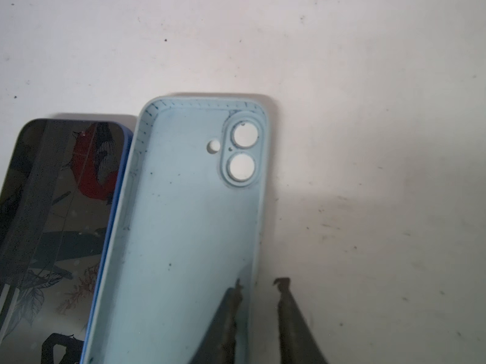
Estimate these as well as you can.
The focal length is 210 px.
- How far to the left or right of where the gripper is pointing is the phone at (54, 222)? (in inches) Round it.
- left by 4 inches
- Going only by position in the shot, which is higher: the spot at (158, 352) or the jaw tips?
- the jaw tips
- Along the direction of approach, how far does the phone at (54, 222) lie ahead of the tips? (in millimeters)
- around 28 millimeters
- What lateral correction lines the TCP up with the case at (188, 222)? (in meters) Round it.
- left by 0.04 meters
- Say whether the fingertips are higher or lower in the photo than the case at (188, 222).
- lower
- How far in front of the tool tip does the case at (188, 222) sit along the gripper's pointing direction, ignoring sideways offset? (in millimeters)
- around 28 millimeters
